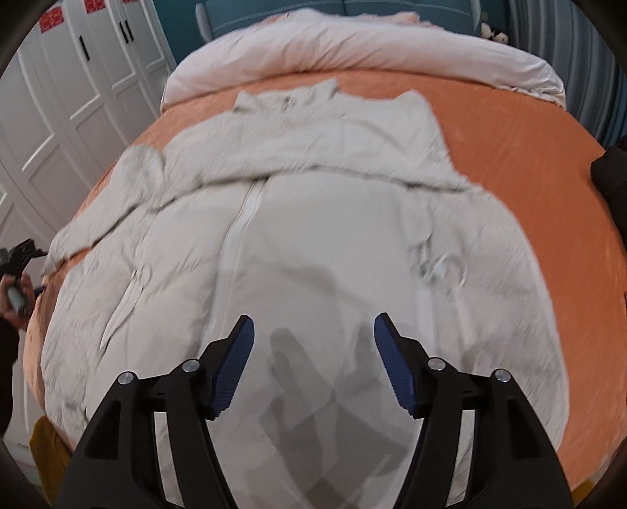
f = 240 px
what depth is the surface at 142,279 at 18.0 cm
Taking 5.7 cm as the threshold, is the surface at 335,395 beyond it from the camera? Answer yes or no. Yes
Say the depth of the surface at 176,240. 19.8 cm
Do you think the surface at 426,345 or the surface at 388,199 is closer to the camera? The surface at 426,345
